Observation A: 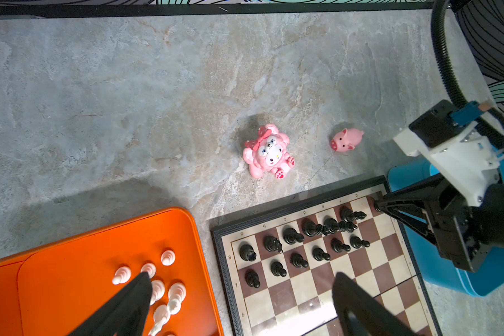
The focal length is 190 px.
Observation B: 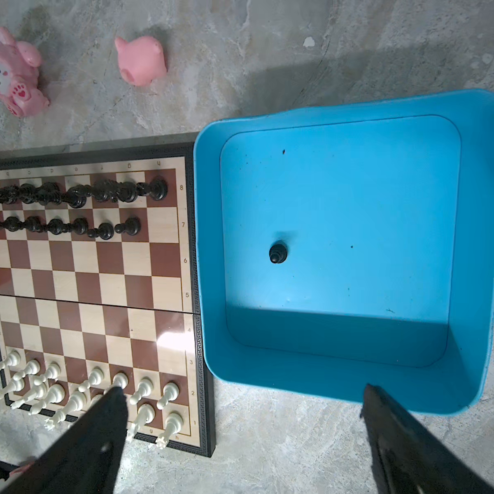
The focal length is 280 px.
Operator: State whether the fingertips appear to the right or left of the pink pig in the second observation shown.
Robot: right
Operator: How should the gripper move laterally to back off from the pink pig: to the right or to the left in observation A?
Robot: left
